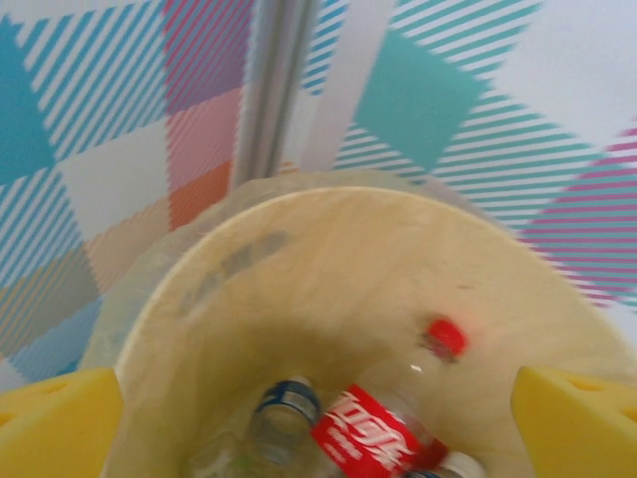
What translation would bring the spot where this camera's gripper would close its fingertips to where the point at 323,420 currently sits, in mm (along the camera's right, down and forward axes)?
(7, 87, 170)

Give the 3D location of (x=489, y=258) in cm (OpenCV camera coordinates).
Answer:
(11.3, 1.2, 24.9)

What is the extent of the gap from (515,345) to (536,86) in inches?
6.79

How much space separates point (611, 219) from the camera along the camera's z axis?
273 mm

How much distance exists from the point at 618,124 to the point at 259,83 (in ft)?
0.906

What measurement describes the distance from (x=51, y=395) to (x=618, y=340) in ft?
0.838

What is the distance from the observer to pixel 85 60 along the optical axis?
221 mm

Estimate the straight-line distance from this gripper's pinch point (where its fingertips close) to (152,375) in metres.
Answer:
0.103

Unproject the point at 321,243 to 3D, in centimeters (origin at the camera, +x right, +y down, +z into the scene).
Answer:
(0.6, 0.2, 25.6)

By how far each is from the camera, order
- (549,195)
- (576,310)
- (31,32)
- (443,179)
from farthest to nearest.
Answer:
(443,179)
(549,195)
(576,310)
(31,32)

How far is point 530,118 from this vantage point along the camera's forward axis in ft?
0.885

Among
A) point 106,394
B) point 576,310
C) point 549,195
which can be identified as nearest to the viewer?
point 106,394

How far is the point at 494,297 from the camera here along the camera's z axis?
25.9cm

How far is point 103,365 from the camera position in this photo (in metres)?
0.139

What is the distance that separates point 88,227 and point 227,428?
0.212m

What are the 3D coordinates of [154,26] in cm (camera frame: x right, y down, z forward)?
(-9.9, -13.4, 24.3)

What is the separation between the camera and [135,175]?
1.028 ft

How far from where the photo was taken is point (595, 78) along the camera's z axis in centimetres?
23.7

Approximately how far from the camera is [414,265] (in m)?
0.274

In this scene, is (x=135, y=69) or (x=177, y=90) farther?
(x=177, y=90)

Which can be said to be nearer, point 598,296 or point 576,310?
point 576,310

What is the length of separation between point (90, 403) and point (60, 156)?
0.725ft

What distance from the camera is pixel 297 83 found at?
0.366 m

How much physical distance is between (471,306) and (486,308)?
10 millimetres

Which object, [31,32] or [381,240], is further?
[381,240]

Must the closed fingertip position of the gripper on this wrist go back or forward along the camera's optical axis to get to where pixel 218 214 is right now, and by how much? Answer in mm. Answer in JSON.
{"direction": "forward", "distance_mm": 101}

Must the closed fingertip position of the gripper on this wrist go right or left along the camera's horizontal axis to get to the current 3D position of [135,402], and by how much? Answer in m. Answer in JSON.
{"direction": "left", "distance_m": 0.070}
